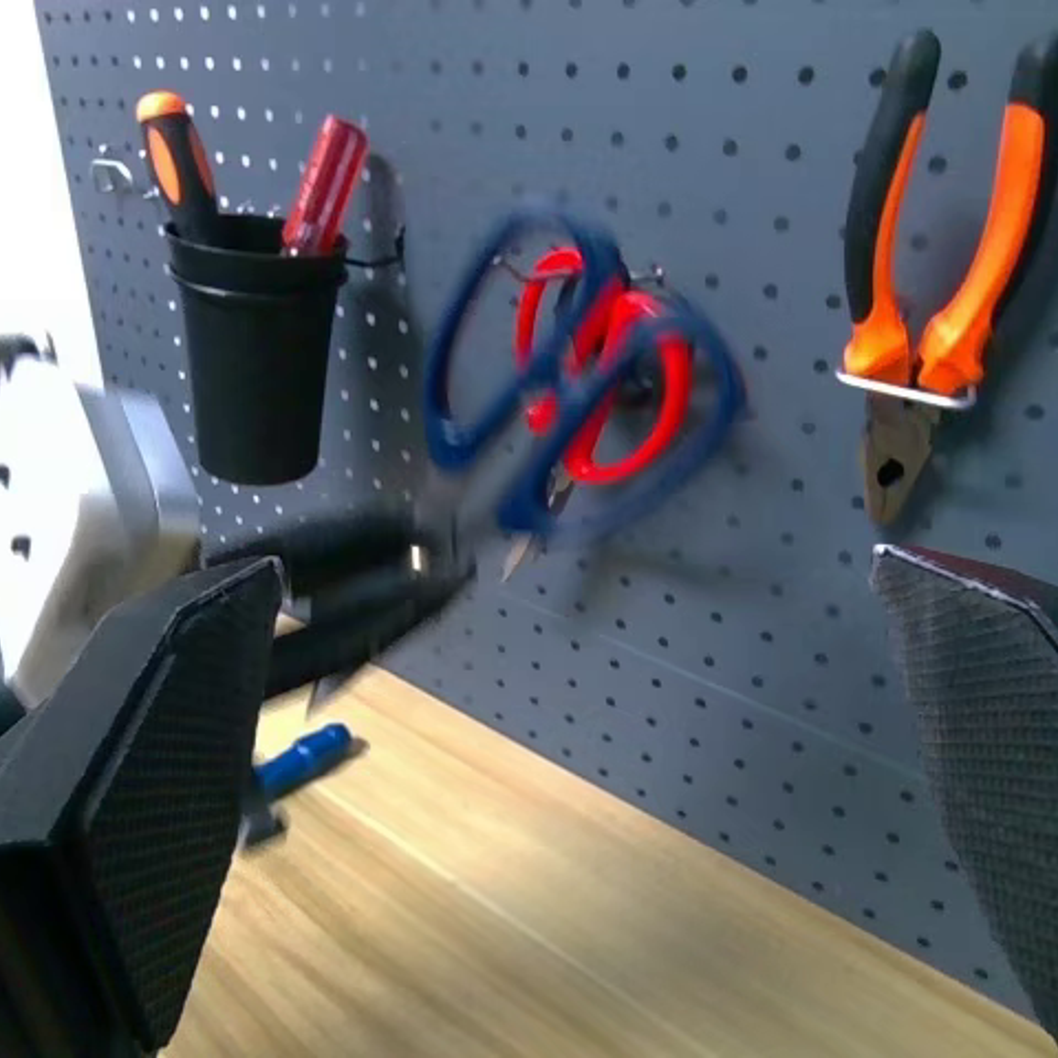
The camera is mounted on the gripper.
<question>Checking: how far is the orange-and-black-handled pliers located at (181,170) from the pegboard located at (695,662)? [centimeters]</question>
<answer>33.2 centimeters</answer>
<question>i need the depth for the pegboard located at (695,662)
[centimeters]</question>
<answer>43.6 centimeters</answer>
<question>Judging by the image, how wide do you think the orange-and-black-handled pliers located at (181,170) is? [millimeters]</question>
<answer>25 millimeters</answer>
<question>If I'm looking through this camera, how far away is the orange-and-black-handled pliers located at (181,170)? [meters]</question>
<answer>0.377 meters</answer>
